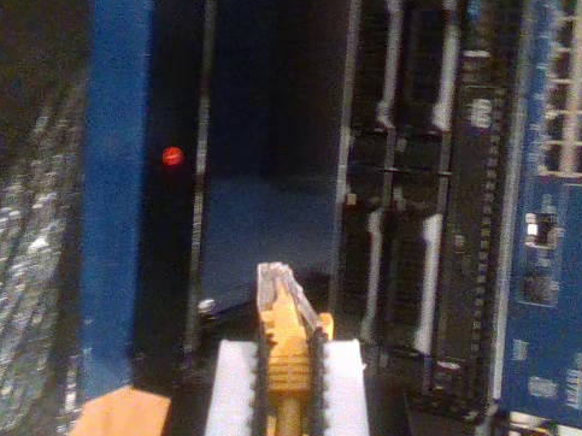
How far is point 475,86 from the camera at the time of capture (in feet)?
1.122

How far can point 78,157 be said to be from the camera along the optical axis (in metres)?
0.339

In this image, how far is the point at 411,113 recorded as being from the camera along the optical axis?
13.93 inches

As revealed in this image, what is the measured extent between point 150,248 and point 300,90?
177 millimetres

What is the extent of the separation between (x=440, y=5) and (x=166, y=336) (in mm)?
244

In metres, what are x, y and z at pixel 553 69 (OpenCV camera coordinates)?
(0.120, -0.068, 0.336)

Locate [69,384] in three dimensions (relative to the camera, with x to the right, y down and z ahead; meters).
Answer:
(-0.102, 0.077, 0.344)

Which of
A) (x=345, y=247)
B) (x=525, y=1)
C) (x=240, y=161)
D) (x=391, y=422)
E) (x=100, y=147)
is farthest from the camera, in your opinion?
(x=240, y=161)

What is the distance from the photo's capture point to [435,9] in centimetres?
34.5

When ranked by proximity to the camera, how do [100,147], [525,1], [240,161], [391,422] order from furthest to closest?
1. [240,161]
2. [100,147]
3. [525,1]
4. [391,422]

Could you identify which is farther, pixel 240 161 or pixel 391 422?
pixel 240 161

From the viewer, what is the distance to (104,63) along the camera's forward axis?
0.407 m

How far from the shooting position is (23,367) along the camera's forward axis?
1.033 feet

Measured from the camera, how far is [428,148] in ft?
1.160

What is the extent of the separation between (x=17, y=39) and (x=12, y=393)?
0.484ft

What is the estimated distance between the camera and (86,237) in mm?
412

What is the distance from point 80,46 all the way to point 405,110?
0.156 meters

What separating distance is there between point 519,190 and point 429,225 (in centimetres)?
4.5

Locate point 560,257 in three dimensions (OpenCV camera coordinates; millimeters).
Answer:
(125, 18, 340)

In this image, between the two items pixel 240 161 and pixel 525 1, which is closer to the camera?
pixel 525 1

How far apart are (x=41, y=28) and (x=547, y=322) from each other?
264mm

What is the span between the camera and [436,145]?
35.2cm

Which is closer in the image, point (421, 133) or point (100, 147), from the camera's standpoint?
point (421, 133)
